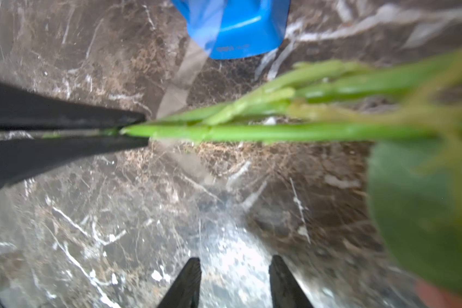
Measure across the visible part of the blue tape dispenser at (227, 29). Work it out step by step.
Real size ≈ 5.3 cm
Opposite edges: (187, 29), (285, 29)
Apparent size = 285 - 187 = 98 px
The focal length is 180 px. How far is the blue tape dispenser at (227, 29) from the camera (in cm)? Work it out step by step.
Distance = focal length · real size / apparent size = 180 · 5.3 / 98 = 9.7 cm
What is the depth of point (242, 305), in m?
0.122
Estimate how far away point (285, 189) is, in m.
0.106
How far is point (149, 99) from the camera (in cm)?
15.1
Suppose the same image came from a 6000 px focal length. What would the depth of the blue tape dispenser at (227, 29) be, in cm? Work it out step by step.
Distance = focal length · real size / apparent size = 6000 · 5.3 / 98 = 324.5 cm
